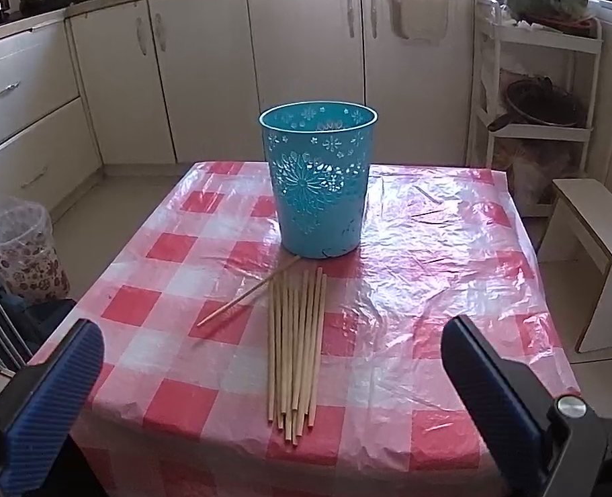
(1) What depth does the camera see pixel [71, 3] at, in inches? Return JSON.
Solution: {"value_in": 51.4}
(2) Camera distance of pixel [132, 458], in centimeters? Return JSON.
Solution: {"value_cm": 33.4}
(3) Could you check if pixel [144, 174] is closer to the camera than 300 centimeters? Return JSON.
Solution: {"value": true}
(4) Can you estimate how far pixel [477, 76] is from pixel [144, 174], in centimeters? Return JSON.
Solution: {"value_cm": 136.1}
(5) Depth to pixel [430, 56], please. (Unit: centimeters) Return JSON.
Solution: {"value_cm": 119.2}
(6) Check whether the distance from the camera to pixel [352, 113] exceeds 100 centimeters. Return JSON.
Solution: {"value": false}
